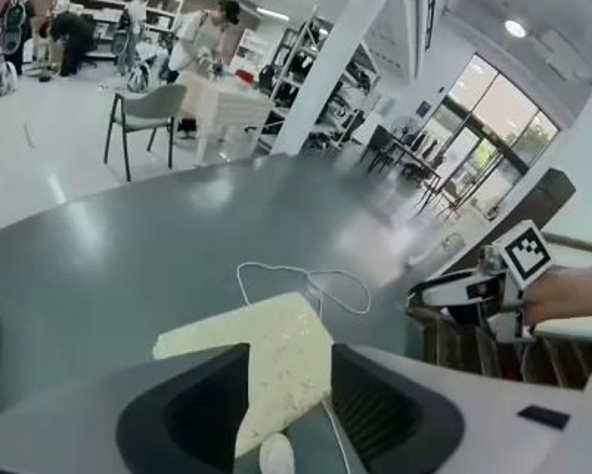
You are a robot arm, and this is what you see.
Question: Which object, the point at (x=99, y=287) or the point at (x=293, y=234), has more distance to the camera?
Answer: The point at (x=293, y=234) sits farther back.

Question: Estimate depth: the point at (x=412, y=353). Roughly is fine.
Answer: Estimated at 1.2 m.

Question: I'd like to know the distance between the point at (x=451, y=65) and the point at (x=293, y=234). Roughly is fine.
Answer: Estimated: 7.0 m.

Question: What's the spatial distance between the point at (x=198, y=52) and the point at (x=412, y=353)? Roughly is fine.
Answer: Somewhere around 2.9 m.

